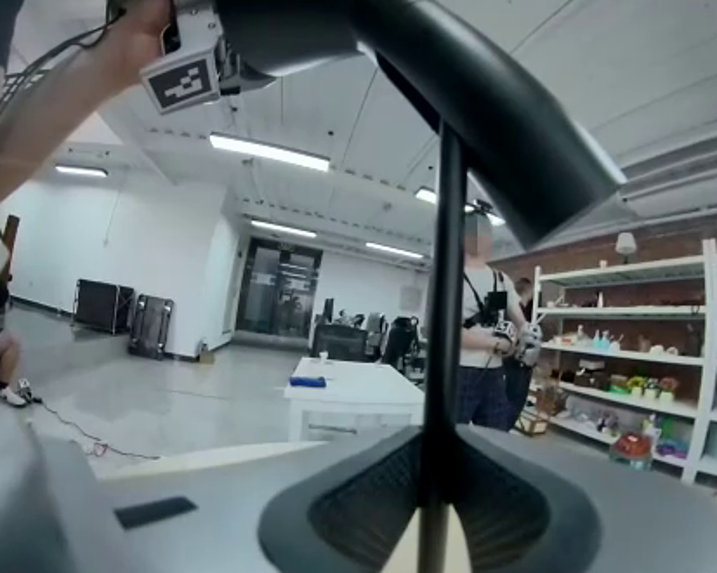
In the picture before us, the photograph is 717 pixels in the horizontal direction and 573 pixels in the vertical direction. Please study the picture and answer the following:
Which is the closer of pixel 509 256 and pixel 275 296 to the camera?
pixel 509 256

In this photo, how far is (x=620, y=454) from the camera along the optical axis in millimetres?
928

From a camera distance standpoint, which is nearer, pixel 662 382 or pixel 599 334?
pixel 662 382

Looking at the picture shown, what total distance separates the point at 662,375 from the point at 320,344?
10.880ft

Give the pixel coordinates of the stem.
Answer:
(440, 299)

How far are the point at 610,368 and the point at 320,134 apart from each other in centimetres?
411.7

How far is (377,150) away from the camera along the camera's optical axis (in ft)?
8.969

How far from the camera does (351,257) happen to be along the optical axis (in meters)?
5.901

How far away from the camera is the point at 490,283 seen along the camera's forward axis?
3.733ft

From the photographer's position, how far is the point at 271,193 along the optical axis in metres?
4.429

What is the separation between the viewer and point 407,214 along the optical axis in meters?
4.243

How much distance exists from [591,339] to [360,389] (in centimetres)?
264.6

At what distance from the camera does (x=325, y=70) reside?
179.3 cm

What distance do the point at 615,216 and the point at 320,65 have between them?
354.7 cm

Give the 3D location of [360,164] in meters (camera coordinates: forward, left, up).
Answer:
(3.080, 0.030, 1.476)

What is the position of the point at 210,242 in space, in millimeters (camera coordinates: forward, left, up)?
(4216, 2400, 706)

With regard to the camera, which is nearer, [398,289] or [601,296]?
[601,296]

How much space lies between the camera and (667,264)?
1.195m
